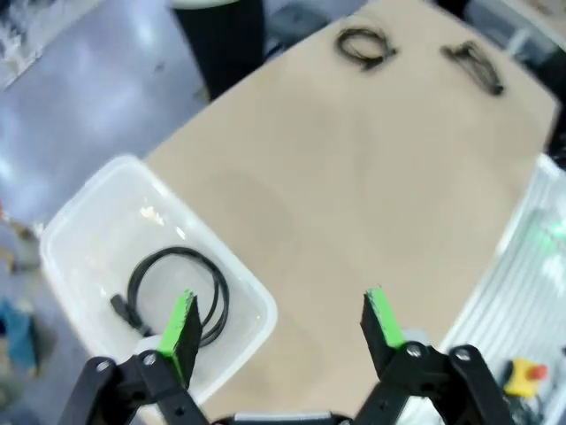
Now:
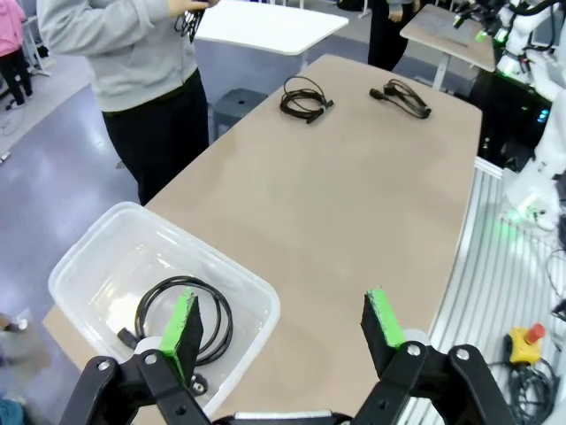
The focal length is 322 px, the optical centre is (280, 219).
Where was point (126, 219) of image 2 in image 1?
[126, 176]
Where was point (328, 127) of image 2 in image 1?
[385, 80]
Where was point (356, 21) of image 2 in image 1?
out of view
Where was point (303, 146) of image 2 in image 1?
[350, 100]
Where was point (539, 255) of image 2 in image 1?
out of view
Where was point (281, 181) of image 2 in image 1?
[316, 141]
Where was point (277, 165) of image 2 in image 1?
[315, 119]
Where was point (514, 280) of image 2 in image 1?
[538, 302]
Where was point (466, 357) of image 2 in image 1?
on the gripper
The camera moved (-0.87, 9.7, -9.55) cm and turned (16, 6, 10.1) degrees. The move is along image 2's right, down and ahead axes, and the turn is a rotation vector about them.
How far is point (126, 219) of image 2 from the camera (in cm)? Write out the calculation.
In image 1: (126, 176)
Lens distortion: too large to triangulate
Estimated depth ≈ 50.0 cm
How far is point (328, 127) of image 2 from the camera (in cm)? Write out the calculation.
In image 1: (385, 80)
Lens distortion: too large to triangulate
Estimated depth ≈ 79.2 cm
